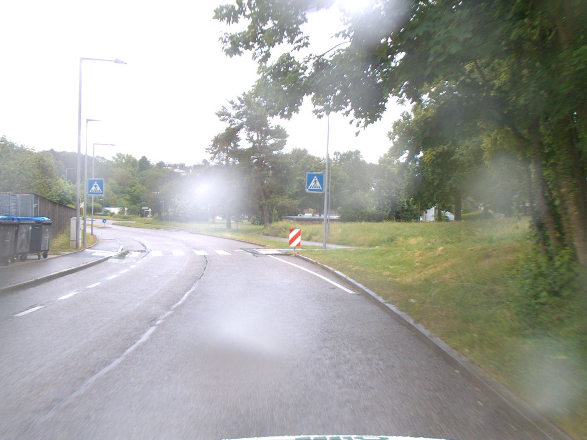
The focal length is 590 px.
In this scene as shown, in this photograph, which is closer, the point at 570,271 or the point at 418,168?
the point at 570,271

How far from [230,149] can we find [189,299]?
228 ft

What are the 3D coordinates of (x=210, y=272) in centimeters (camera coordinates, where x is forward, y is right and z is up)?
(1692, -237, -142)

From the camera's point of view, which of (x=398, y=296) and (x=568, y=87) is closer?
(x=568, y=87)

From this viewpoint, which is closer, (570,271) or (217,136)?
(570,271)

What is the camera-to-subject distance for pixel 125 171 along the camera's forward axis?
30.8m

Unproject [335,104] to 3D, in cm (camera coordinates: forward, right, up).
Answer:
(1088, 77, 202)

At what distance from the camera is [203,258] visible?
2299 cm

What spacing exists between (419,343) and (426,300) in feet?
7.94

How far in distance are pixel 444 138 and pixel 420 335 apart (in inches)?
110

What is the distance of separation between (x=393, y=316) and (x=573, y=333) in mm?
3229

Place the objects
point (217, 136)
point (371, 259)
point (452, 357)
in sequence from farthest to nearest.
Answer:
point (217, 136)
point (371, 259)
point (452, 357)

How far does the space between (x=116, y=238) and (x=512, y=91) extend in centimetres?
2638

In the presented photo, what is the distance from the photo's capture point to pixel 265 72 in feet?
40.4

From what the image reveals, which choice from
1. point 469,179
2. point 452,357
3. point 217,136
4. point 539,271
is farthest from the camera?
point 217,136

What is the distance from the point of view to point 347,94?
10532 millimetres

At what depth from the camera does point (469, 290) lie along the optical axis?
9652mm

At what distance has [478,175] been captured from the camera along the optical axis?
38906mm

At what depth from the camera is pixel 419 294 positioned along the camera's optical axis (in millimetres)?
10790

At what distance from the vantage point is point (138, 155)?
1215 inches

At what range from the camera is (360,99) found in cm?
1074

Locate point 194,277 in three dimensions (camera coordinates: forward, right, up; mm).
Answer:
(15704, -2615, -1429)

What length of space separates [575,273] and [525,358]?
117 inches
